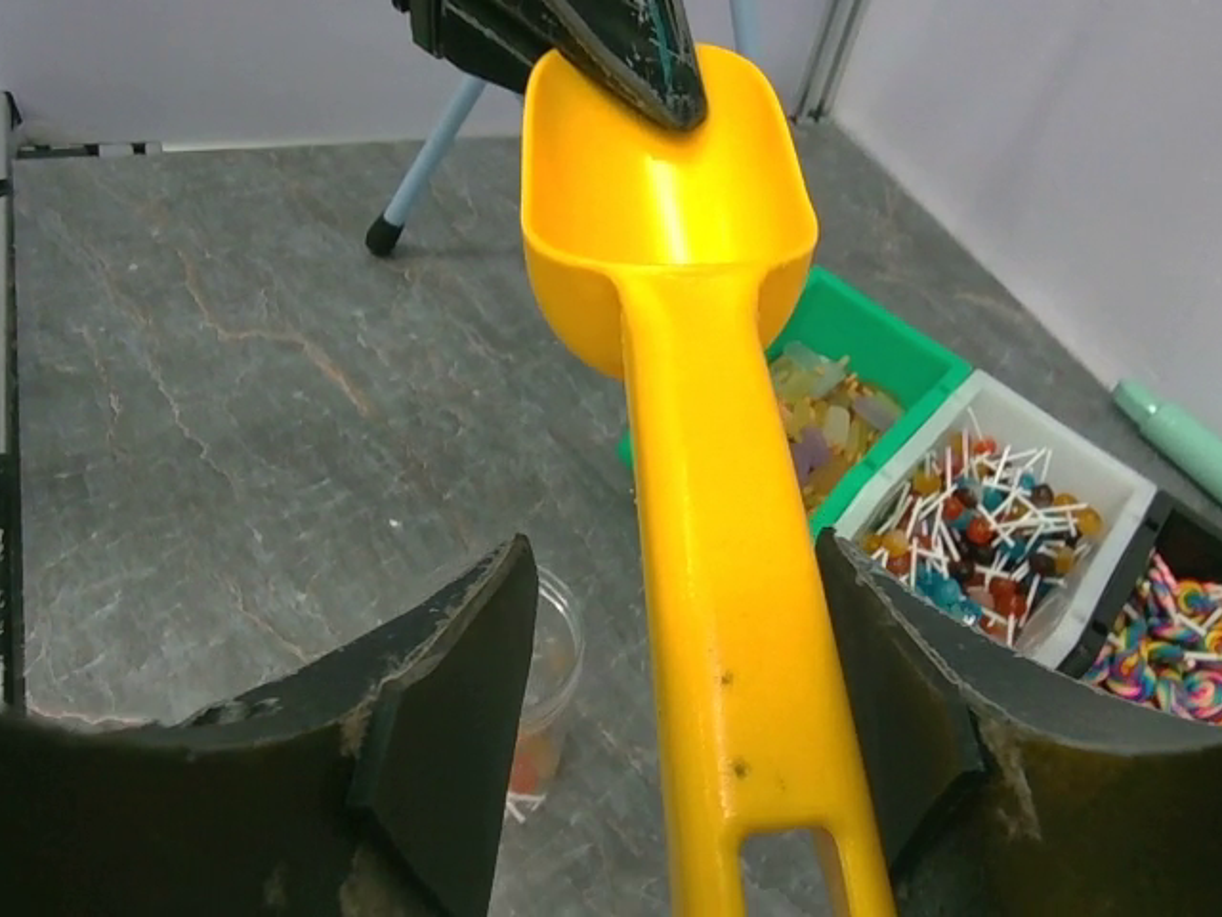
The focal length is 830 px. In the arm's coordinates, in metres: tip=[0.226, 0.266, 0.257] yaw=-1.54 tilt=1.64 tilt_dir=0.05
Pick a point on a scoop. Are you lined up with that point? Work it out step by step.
Scoop: at (701, 384)
Where the gripper would land if lowered vertically: (674, 554)
Error right in the picture: about -0.003 m
Error up in the picture: about 0.011 m
Picture right, in the arm's axes = (cos(yaw), sin(yaw)) = (cos(-1.54), sin(-1.54)) = (0.031, -1.000)
Picture up, in the arm's axes = (-sin(yaw), cos(yaw)) = (1.000, 0.031)
Move = error right * picture right + error up * picture up = -0.003 * (0.031, -1.000) + 0.011 * (1.000, 0.031) = (0.011, 0.003) m
Goal = tip + move = (0.226, 0.266) + (0.011, 0.003) = (0.237, 0.269) m
Distance to move = sqrt(0.011^2 + 0.003^2) = 0.011 m
Lined up (within 0.02 m)? 0.011 < 0.02, so yes
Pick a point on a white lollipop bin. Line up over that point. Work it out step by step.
White lollipop bin: at (995, 526)
Where the gripper would land if lowered vertically: (674, 554)
Error right in the picture: about 0.227 m
Error up in the picture: about 0.202 m
Picture right, in the arm's axes = (cos(yaw), sin(yaw)) = (cos(-1.54), sin(-1.54)) = (0.031, -1.000)
Picture up, in the arm's axes = (-sin(yaw), cos(yaw)) = (1.000, 0.031)
Move = error right * picture right + error up * picture up = 0.227 * (0.031, -1.000) + 0.202 * (1.000, 0.031) = (0.209, -0.221) m
Goal = tip + move = (0.226, 0.266) + (0.209, -0.221) = (0.435, 0.045) m
Distance to move = sqrt(0.209^2 + (-0.221)^2) = 0.304 m
Lined up already (within 0.02 m)? 0.304 >= 0.02, so no
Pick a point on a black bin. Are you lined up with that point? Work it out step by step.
Black bin: at (1213, 629)
Where the gripper would land if lowered vertically: (674, 554)
Error right in the picture: about 0.333 m
Error up in the picture: about 0.143 m (measured parallel to the ground, though from here the point appears below the landing spot)
Picture right, in the arm's axes = (cos(yaw), sin(yaw)) = (cos(-1.54), sin(-1.54)) = (0.031, -1.000)
Picture up, in the arm's axes = (-sin(yaw), cos(yaw)) = (1.000, 0.031)
Move = error right * picture right + error up * picture up = 0.333 * (0.031, -1.000) + 0.143 * (1.000, 0.031) = (0.153, -0.329) m
Goal = tip + move = (0.226, 0.266) + (0.153, -0.329) = (0.379, -0.063) m
Distance to move = sqrt(0.153^2 + (-0.329)^2) = 0.363 m
Lined up (within 0.02 m)? 0.363 >= 0.02, so no
